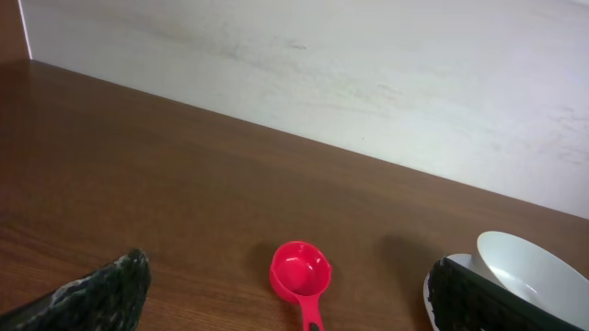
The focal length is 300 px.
Q1. Is the white bowl near (510, 261) rightward of where the gripper currently is?
A1. Yes.

Q2. Sideways distance, fingertips to the red scoop? Tell me briefly.
A2. Just about 0.5 cm right.

Q3. Is the gripper going to be short of the white bowl near (510, 261) even after moving 39 cm in the direction it points?
A3. No.

